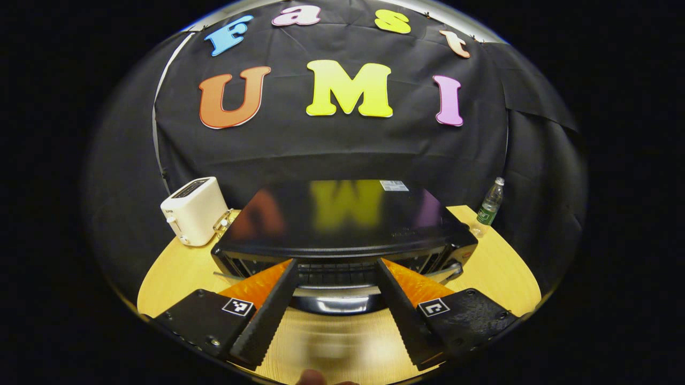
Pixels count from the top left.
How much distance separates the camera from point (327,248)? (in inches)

5.8

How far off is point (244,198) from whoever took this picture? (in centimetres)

57.8

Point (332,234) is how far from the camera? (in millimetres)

167

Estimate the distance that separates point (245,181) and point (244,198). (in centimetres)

7.5

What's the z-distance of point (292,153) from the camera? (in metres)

0.555

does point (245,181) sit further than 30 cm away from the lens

Yes.

